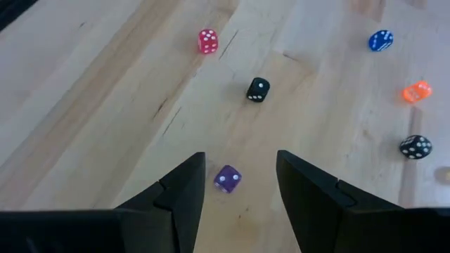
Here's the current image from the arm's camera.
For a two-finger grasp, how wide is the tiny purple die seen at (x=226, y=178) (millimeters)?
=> About 13 mm, judging by the image.
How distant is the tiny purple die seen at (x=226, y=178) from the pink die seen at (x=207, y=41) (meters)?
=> ~0.105 m
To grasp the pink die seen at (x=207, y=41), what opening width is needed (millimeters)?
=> Looks like 15 mm.
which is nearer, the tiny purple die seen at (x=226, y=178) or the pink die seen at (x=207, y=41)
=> Should be the tiny purple die.
